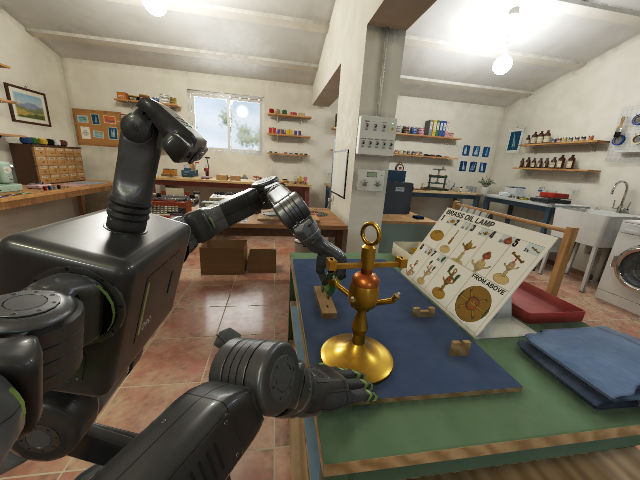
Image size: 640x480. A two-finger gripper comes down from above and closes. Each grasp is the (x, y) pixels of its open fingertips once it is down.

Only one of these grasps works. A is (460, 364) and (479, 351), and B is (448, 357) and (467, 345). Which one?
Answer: B

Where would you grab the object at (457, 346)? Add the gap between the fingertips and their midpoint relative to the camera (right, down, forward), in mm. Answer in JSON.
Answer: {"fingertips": [[447, 351], [471, 352]], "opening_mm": 53, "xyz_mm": [304, 243, 590]}

